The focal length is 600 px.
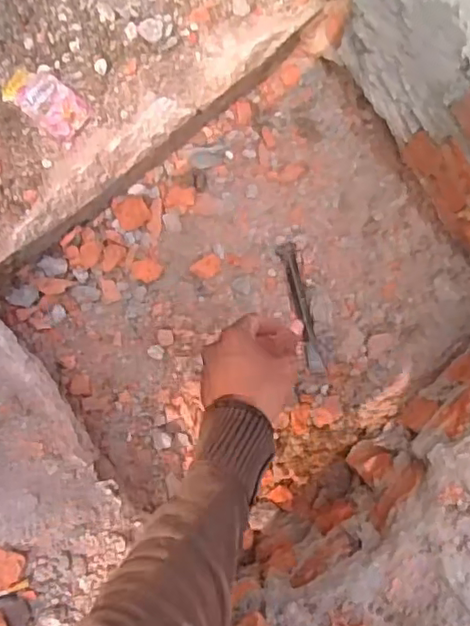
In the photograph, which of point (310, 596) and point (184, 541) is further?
point (310, 596)

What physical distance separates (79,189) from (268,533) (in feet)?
1.469

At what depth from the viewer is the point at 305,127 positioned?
2.526 ft

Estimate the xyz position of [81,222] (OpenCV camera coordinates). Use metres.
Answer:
(-0.185, -0.108, 0.740)

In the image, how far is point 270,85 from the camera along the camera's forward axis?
76.2 centimetres

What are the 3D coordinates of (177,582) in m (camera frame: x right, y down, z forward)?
(-0.037, 0.174, 0.379)

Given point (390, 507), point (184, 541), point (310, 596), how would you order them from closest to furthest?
point (184, 541), point (310, 596), point (390, 507)

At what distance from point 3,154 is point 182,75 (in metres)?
0.205

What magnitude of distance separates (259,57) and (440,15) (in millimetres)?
233

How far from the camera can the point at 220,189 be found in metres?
0.757

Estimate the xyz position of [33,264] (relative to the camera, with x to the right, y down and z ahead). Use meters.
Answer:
(-0.243, -0.057, 0.738)

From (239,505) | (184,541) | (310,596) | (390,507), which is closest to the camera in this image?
(184,541)

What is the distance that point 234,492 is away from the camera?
441mm

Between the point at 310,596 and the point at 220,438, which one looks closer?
the point at 220,438

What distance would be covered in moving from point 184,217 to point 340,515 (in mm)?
399

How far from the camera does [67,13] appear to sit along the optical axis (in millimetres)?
638

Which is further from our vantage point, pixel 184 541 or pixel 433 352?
pixel 433 352

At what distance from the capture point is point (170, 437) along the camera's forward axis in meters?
0.743

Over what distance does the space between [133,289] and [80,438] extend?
20.0 cm

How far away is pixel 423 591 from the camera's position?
1.785ft

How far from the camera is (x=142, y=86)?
655 millimetres

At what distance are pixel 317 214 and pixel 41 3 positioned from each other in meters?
0.382

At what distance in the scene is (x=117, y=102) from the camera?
648mm
